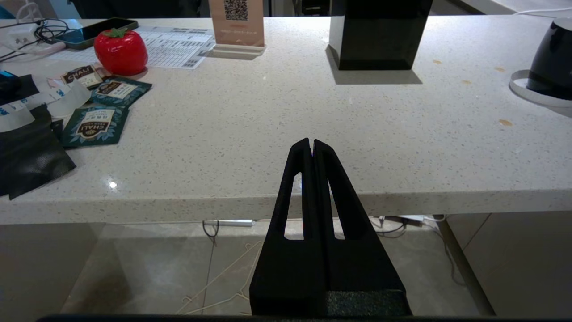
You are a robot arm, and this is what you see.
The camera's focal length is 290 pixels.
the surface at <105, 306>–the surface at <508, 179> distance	131.1 centimeters
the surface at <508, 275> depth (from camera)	89.4 centimeters
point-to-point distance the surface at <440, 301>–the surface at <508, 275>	27.7 centimeters
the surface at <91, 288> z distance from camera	113.2 centimeters
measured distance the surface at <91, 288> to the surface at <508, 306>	147.8 centimeters
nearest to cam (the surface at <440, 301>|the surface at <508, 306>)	the surface at <508, 306>
